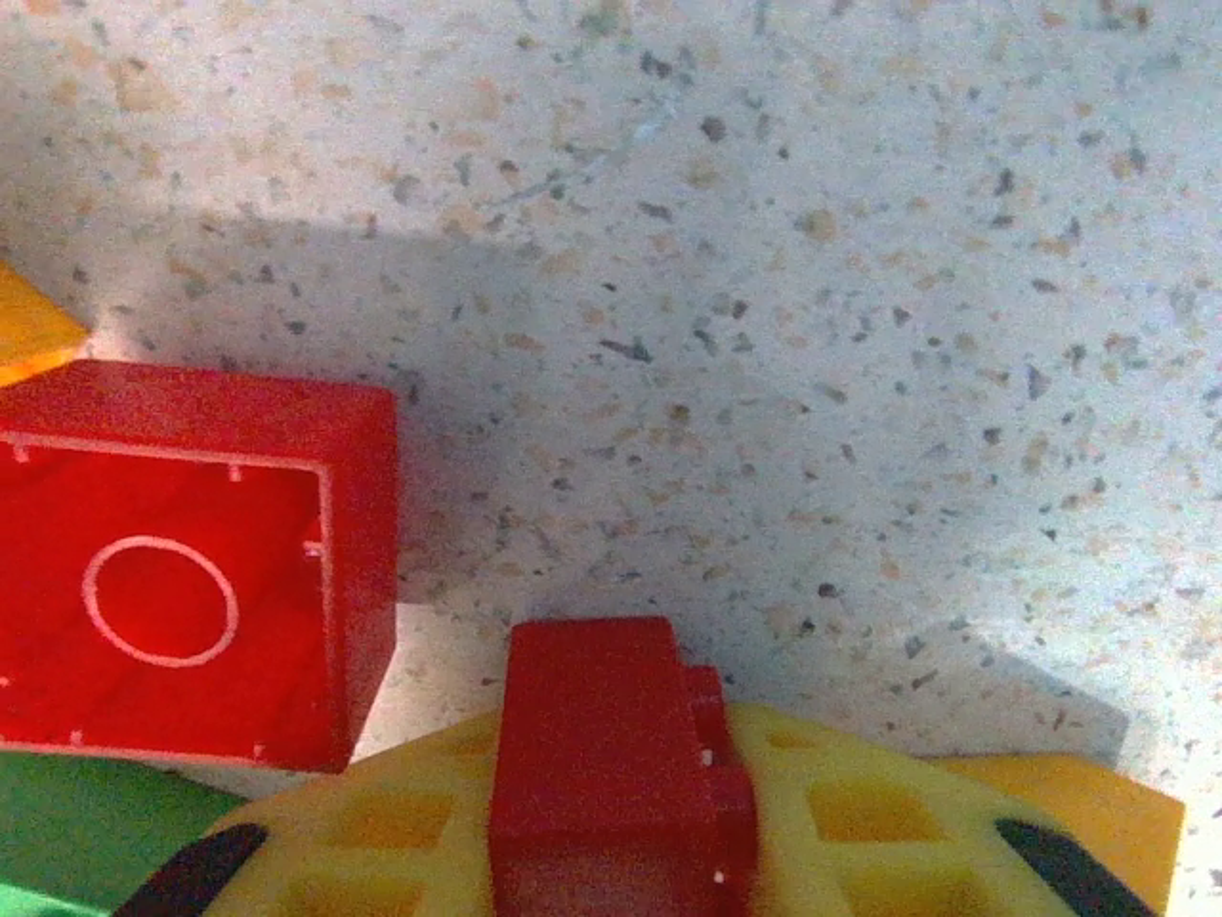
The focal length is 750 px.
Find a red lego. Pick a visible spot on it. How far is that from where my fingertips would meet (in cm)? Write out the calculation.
Where the fingertips would meet: pixel (625, 744), depth ≈ 9.3 cm
Red lego: pixel (197, 516), depth ≈ 6.5 cm
Forward = object depth − fingertip depth = 6.5 − 9.3 = -2.8 cm
Right of the fingertips ≈ -3.8 cm
Down from the fingertips ≈ -3.0 cm
Total distance = √(forward² + right² + down²) = √((-2.8)² + (-3.8)² + (-3.0)²) = 5.6 cm
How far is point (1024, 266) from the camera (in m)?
0.08
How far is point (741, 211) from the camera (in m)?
0.07
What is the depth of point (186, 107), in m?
0.07
